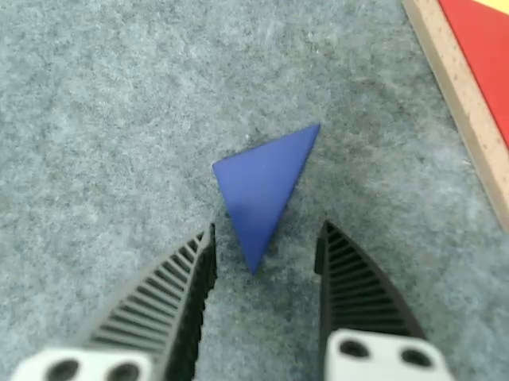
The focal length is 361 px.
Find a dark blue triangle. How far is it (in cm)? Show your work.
Location: (261, 186)
Opposite edges: (212, 166), (289, 200)
Size in the image = sqrt((289 - 212)^2 + (200 - 166)^2) = 84 px
Real size ≈ 3.0 cm
Depth = focal length * real size / size in the image = 361 * 3.0 / 84 = 12.9 cm
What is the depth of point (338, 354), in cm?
7.5
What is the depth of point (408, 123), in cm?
13.5
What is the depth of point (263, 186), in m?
0.13
